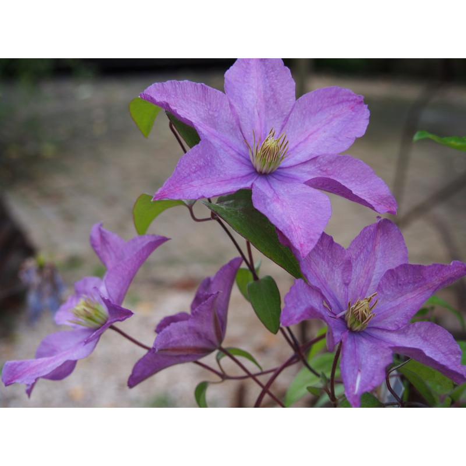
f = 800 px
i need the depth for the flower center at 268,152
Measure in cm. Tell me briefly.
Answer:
36.0 cm, roughly.
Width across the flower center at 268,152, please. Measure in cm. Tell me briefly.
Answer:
Probably around 1.8 cm.
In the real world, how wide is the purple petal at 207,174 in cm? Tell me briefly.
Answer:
2.4 cm wide.
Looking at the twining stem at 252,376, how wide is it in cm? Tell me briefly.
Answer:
Around 0.2 cm across.
